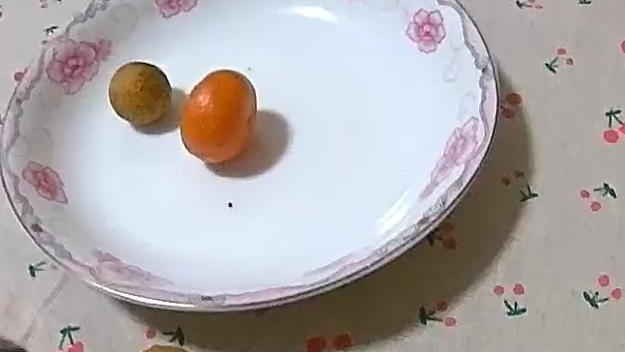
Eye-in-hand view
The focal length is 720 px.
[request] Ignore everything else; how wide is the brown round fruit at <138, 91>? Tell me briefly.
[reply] About 25 mm.
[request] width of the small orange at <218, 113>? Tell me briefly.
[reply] 26 mm
